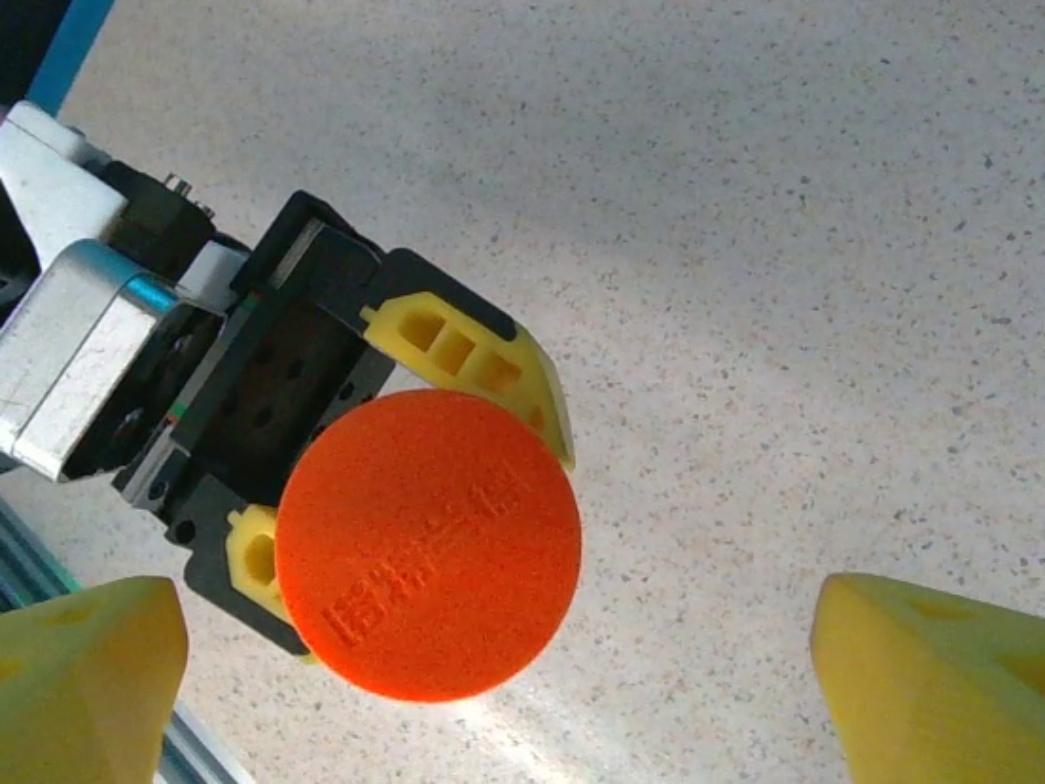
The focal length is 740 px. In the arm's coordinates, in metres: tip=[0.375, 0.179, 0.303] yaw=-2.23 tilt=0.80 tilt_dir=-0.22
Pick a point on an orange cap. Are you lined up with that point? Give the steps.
Orange cap: at (430, 517)
Going straight down, the gripper lands at: (565, 593)
Error right in the image: about -0.019 m
Error up in the image: about 0.012 m
Image right, in the arm's axes = (cos(yaw), sin(yaw)) = (cos(-2.23), sin(-2.23)) = (-0.612, -0.790)
Image up, in the arm's axes = (-sin(yaw), cos(yaw)) = (0.790, -0.612)
Move = error right * image right + error up * image up = -0.019 * (-0.612, -0.790) + 0.012 * (0.790, -0.612) = (0.021, 0.008) m
New position = tip + move = (0.375, 0.179) + (0.021, 0.008) = (0.396, 0.187) m
Distance to move = sqrt(0.021^2 + 0.008^2) = 0.022 m
Lined up (within 0.02 m)? 0.022 >= 0.02, so no
